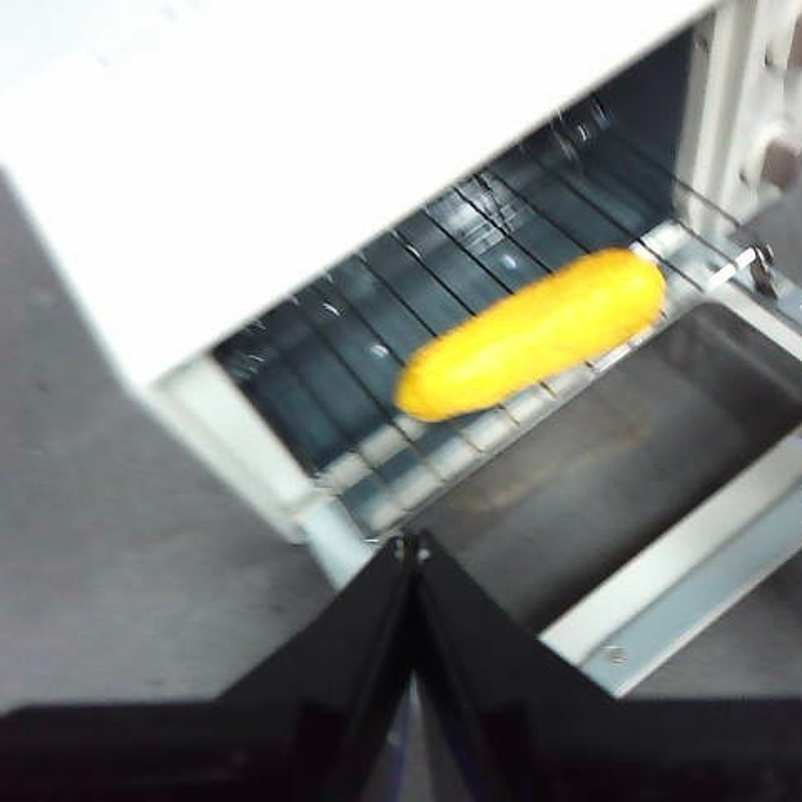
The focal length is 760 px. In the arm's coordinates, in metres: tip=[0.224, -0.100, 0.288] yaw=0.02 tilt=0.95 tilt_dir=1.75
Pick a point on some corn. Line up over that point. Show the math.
Corn: pixel (583, 309)
Spot straight below the gripper: (550, 785)
Gap right in the image ≈ 0.044 m
Gap up in the image ≈ 0.195 m
Image right, in the arm's axes = (cos(yaw), sin(yaw)) = (cos(0.02), sin(0.02)) = (1.000, 0.020)
Image up, in the arm's axes = (-sin(yaw), cos(yaw)) = (-0.020, 1.000)
Move = gap right · image right + gap up · image up = 0.044 · (1.000, 0.020) + 0.195 · (-0.020, 1.000) = (0.040, 0.196) m
New position = tip + move = (0.224, -0.100) + (0.040, 0.196) = (0.264, 0.096) m
Length of the move = √(0.040² + 0.196²) = 0.200 m
Already lined up (within 0.02 m)? 0.200 ≥ 0.02, so no
